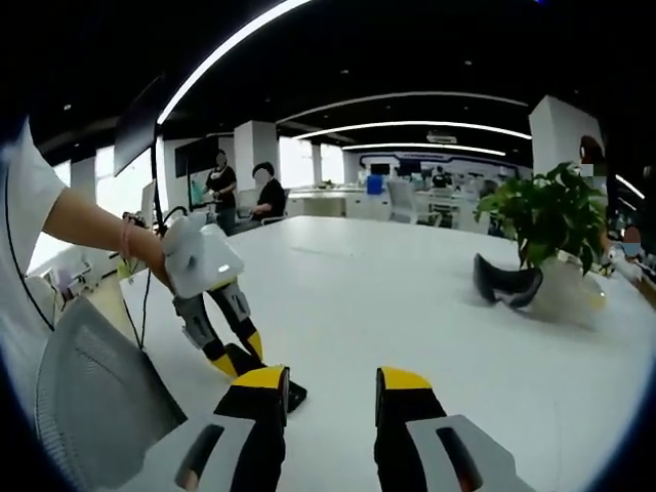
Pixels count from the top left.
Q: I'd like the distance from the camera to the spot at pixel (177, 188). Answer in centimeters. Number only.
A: 309
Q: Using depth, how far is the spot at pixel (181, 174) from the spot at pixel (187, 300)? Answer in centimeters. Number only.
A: 208
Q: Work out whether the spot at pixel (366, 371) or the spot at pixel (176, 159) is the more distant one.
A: spot at pixel (176, 159)
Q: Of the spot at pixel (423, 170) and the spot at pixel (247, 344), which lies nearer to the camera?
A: spot at pixel (247, 344)
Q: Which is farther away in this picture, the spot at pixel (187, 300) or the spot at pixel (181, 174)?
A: spot at pixel (181, 174)
